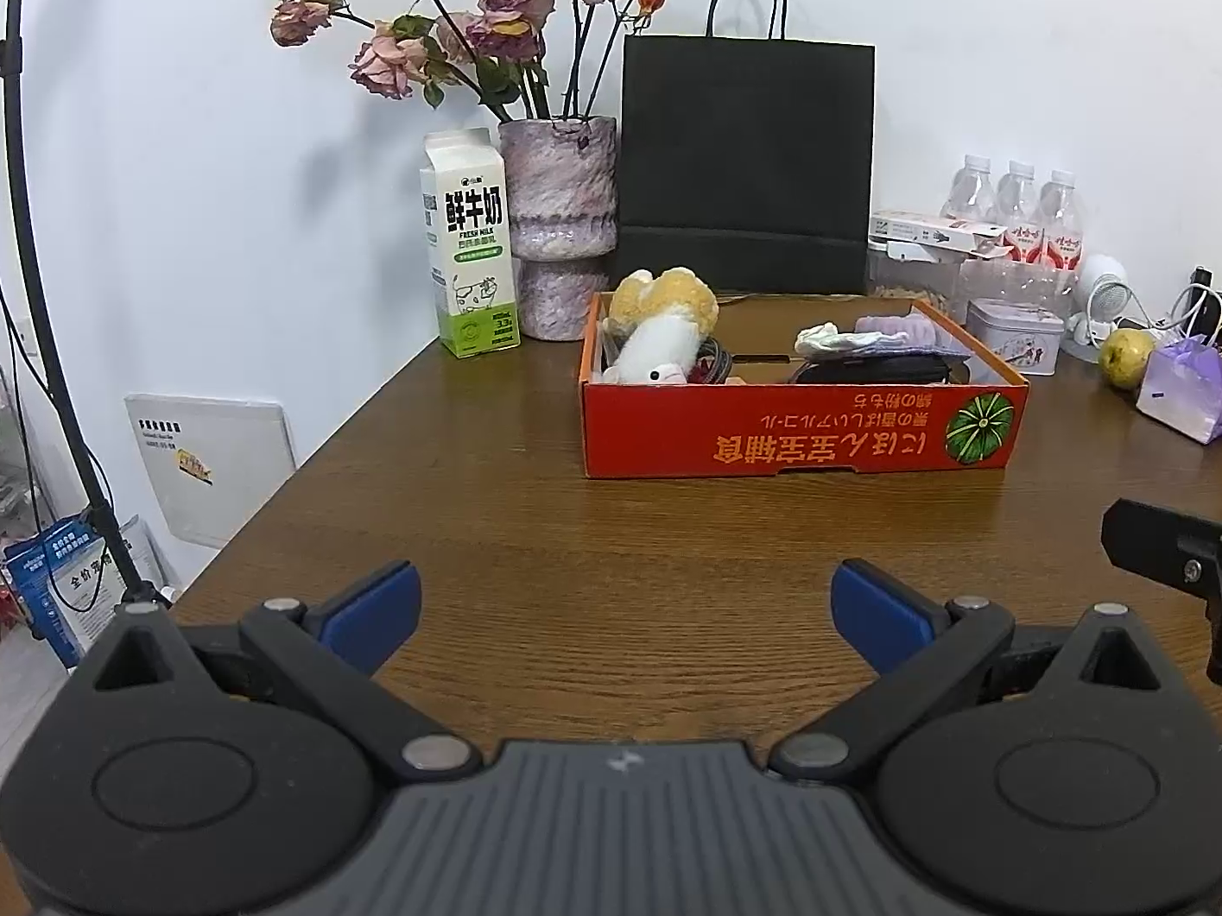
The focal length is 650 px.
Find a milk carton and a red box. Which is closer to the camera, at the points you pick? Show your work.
Milk carton: at (465, 171), depth: about 58.7 cm
Red box: at (767, 425), depth: about 41.7 cm
Depths: 41.7 < 58.7
Closer to the camera: red box
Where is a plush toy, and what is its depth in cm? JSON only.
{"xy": [666, 315], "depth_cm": 48.9}
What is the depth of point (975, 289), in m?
0.669
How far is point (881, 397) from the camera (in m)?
0.408
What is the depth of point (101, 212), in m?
0.822
